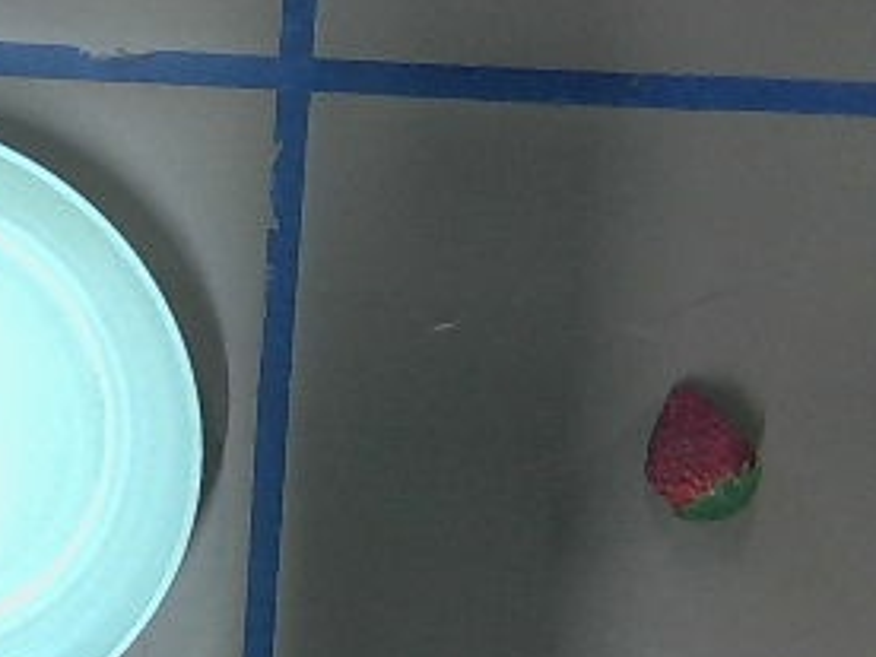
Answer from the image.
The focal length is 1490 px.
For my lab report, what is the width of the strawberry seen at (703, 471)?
1.4in

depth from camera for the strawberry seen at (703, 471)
17.2in

